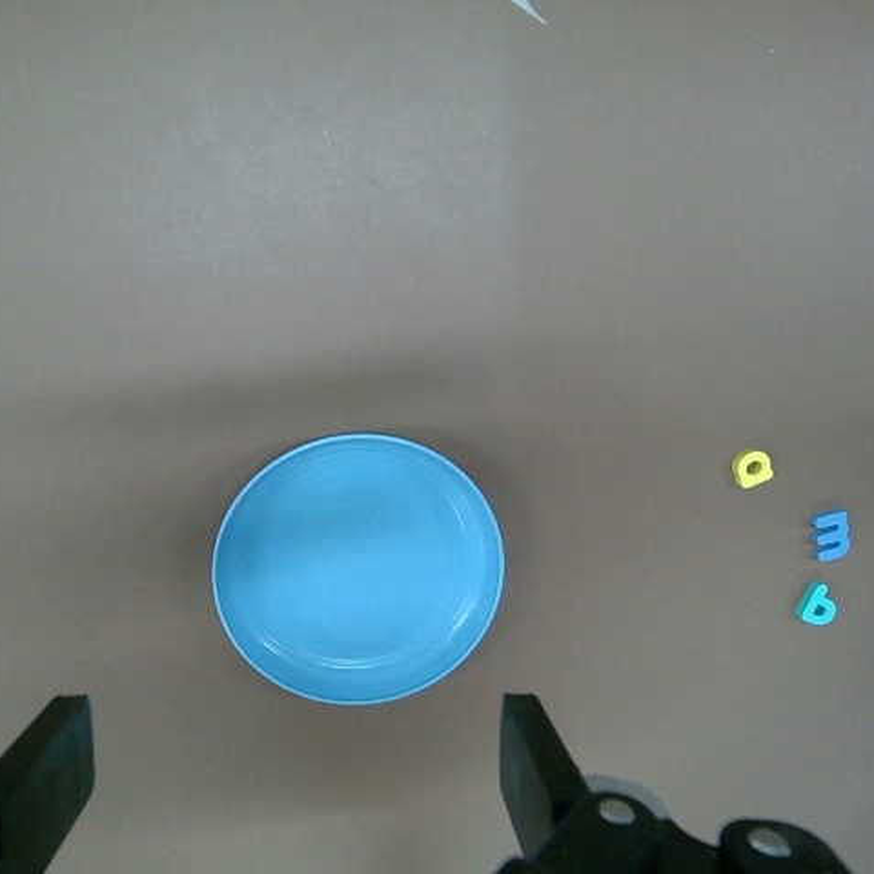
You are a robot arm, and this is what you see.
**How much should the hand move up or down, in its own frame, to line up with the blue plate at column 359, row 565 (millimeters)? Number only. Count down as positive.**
52

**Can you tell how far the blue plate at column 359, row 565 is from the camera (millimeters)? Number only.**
499

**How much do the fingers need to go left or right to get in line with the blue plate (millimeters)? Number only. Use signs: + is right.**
22

